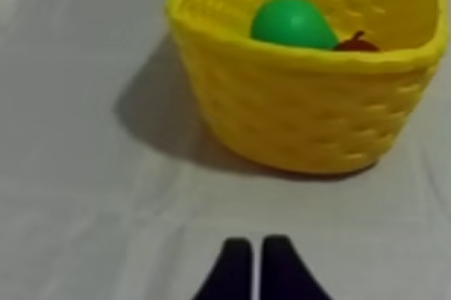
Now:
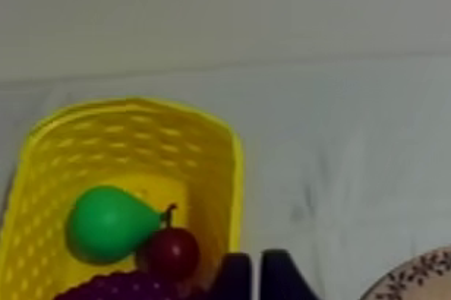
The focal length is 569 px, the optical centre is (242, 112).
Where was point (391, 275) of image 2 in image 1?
out of view
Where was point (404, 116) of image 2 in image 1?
out of view
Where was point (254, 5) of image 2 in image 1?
out of view
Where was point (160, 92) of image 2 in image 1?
out of view
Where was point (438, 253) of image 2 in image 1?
out of view
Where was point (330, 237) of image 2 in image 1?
out of view
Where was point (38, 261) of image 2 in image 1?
[211, 30]
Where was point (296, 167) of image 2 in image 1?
out of view
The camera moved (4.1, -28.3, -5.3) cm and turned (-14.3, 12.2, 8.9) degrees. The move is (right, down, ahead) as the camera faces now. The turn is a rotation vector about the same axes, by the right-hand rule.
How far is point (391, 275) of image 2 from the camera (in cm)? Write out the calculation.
Same point in image 1: out of view, so can't triangulate
Estimated depth ≈ 51.4 cm
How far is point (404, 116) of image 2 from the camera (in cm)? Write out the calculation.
Same point in image 1: out of view, so can't triangulate
Estimated depth ≈ 64.5 cm
